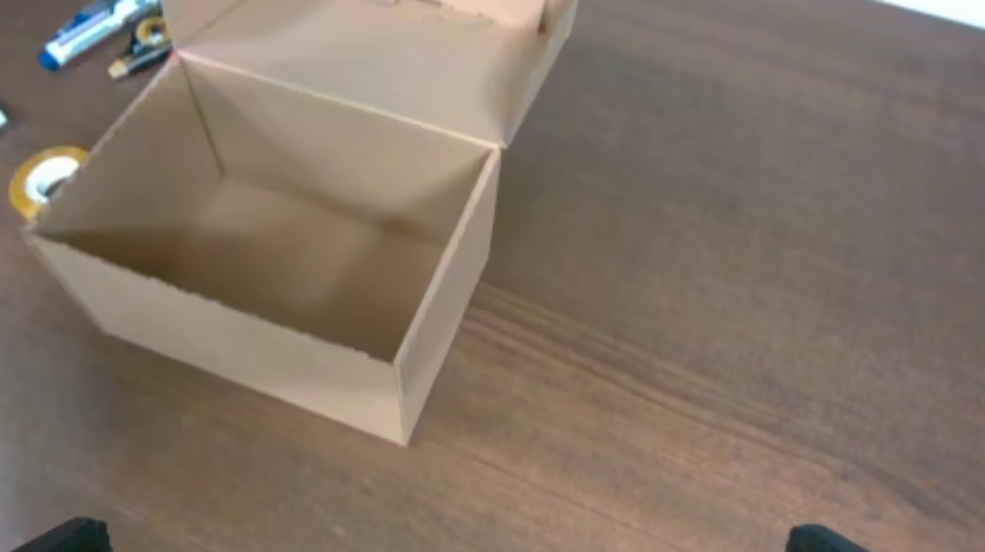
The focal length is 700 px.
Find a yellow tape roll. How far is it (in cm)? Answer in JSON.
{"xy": [24, 191], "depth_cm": 43.8}
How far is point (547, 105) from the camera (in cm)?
50.4
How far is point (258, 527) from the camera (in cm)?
35.7
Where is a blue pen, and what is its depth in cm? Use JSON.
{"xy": [129, 1], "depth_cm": 53.2}
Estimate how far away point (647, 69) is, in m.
0.524
